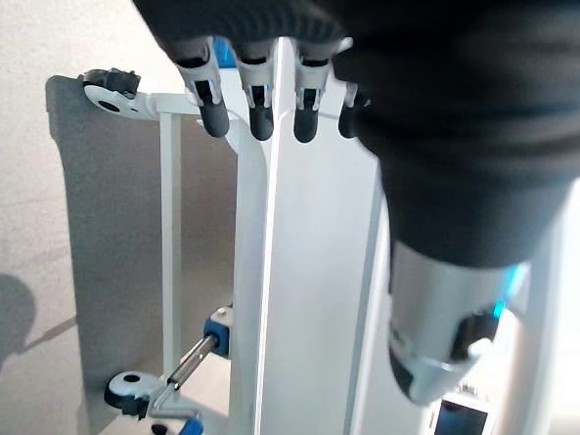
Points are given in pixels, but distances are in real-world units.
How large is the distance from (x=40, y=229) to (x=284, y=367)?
540 millimetres

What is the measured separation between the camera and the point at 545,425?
0.889 ft

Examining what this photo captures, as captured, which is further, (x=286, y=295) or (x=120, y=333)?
(x=120, y=333)

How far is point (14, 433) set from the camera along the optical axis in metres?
0.585

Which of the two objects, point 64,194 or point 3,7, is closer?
point 3,7

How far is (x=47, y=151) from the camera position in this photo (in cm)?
57.1

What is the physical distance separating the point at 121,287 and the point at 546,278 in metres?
0.814

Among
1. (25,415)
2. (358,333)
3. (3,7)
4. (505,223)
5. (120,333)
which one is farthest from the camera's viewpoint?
(120,333)

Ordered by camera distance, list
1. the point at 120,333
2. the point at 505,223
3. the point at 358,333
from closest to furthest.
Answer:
the point at 505,223, the point at 358,333, the point at 120,333

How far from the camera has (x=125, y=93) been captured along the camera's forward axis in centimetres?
56.6

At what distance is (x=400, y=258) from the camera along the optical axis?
0.234ft

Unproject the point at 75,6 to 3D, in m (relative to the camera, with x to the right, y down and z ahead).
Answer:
(-0.387, -0.382, 0.568)

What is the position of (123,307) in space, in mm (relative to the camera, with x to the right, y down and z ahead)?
(-421, 230, 765)

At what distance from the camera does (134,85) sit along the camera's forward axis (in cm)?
56.6

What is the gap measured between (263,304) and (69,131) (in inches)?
20.93

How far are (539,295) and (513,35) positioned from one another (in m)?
0.307

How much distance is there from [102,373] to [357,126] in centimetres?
92.3

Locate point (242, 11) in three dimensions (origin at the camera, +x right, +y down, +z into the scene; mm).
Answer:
(-10, -43, 67)

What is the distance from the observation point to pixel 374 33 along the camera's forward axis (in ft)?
0.179

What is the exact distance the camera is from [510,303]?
0.935 ft

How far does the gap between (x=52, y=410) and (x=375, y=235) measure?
80.6 cm

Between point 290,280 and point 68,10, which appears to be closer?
point 290,280

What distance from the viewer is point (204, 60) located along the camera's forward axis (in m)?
0.124
